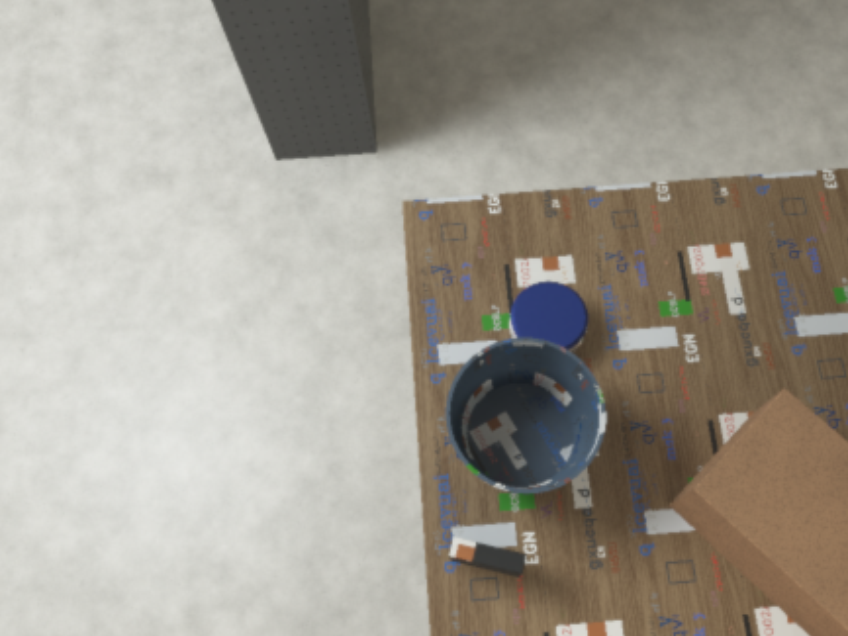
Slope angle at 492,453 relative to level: 0 deg
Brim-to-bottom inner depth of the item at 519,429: 91 mm
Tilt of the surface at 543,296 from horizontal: 1 deg
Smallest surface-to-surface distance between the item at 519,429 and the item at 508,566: 54 mm
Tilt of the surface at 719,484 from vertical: 89 deg
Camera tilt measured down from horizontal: 69 deg
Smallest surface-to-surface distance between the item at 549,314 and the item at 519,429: 18 mm
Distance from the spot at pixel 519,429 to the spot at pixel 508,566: 157 mm
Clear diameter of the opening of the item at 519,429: 148 mm
